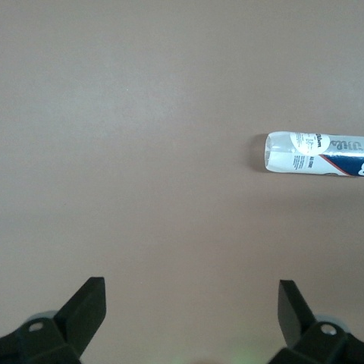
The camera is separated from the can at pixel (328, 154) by 50.7 cm.
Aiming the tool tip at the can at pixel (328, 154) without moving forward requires 21.3 cm right and 8.5 cm up.
